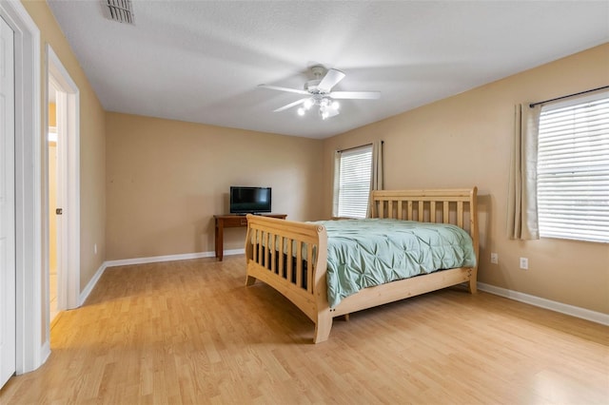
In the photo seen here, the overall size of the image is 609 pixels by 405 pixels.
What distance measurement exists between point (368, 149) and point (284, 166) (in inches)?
69.7

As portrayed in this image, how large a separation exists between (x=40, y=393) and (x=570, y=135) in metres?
4.41

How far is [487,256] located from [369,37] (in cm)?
273

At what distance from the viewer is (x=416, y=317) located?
2.51 metres

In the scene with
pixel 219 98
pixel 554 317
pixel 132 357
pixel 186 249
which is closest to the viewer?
pixel 132 357

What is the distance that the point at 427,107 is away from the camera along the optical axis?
3.83 m

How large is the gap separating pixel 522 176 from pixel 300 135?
3910 mm

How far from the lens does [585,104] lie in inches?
97.0

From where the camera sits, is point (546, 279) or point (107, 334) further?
point (546, 279)

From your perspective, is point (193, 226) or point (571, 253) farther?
point (193, 226)

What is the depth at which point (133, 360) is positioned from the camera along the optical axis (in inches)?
69.6

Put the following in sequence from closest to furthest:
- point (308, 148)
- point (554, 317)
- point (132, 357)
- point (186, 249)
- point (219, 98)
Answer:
point (132, 357) → point (554, 317) → point (219, 98) → point (186, 249) → point (308, 148)

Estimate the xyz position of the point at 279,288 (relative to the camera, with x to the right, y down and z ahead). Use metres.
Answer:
(-0.24, 0.83, 2.60)

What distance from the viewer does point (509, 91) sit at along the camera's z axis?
9.75ft

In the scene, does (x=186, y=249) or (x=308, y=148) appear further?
(x=308, y=148)

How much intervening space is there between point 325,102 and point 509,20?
163 cm

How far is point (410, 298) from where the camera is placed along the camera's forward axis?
2998mm

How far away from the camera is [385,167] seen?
448 centimetres

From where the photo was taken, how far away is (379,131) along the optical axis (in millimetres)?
4613

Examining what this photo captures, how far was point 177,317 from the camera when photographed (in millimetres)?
2432

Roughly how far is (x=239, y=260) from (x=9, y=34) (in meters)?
3.71

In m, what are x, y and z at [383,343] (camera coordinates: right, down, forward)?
(0.59, 1.06, 2.03)

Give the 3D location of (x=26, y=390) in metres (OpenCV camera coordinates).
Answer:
(-1.52, 1.03, 1.48)
